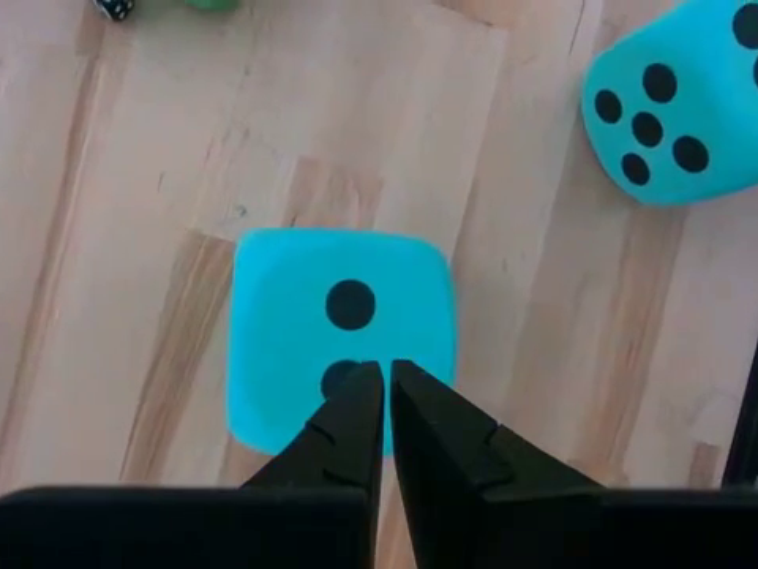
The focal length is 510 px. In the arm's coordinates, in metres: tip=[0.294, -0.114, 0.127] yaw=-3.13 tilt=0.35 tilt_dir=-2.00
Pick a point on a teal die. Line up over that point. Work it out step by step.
Teal die: pixel (341, 297)
Where the gripper would land: (343, 339)
Gap right in the image ≈ -0.001 m
Gap up in the image ≈ 0.014 m
Image right, in the arm's axes = (cos(yaw), sin(yaw)) = (cos(-3.13), sin(-3.13)) = (-1.000, -0.012)
Image up, in the arm's axes = (-sin(yaw), cos(yaw)) = (0.012, -1.000)
Move = gap right × image right + gap up × image up = -0.001 × (-1.000, -0.012) + 0.014 × (0.012, -1.000) = (0.001, -0.014) m
Goal = tip + move = (0.294, -0.114) + (0.001, -0.014) = (0.295, -0.128) m
Length of the move = √(0.001² + (-0.014)²) = 0.014 m
Already lined up (within 0.02 m)? 0.014 < 0.02, so yes
